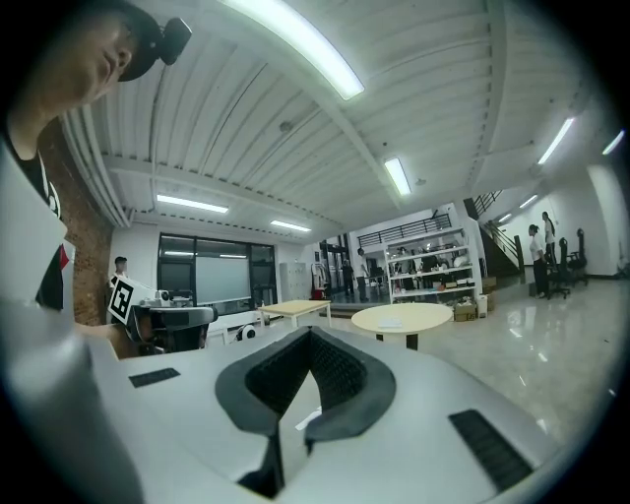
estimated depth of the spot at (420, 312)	1.2 m.
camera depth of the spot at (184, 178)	1.7 m.
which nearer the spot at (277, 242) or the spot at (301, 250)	The spot at (277, 242).
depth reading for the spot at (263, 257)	5.1 m.
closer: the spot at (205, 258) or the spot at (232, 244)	The spot at (205, 258).
